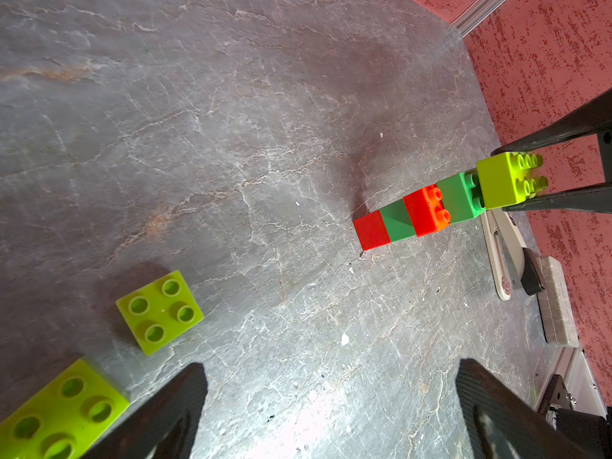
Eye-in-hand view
To drag a cursor across this photo from the top lime brick near [502, 180] to the oblong lime brick near [46, 416], which way would you move the mouse, right or left?
1. left
2. right
1
Would the top lime brick near [502, 180] lead if the oblong lime brick near [46, 416] and the top lime brick near [502, 180] got reeled in toward the camera together?
1. yes
2. no
2
After mirroring the image top-to-bottom, on which side of the gripper, right or left, would the top lime brick near [502, 180] sit?
1. left
2. right
2
Moving the top lime brick near [502, 180] and the oblong lime brick near [46, 416] only sideways so that one eclipses the other as seen from the camera, which does the eclipsing, the top lime brick near [502, 180] or the oblong lime brick near [46, 416]?
1. the oblong lime brick
2. the top lime brick
1
If the camera swivels sideways, in which direction, right or left, does the oblong lime brick near [46, 416] get centred before it is lost?
1. left
2. right
1
